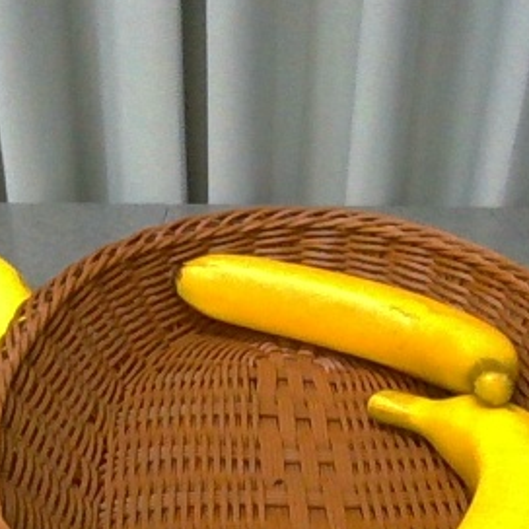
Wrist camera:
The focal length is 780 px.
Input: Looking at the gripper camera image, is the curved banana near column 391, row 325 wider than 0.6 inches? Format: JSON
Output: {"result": true}
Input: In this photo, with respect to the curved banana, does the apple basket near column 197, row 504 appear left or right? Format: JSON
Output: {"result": "left"}
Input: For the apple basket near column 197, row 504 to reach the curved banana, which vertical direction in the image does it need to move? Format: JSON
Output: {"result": "up"}
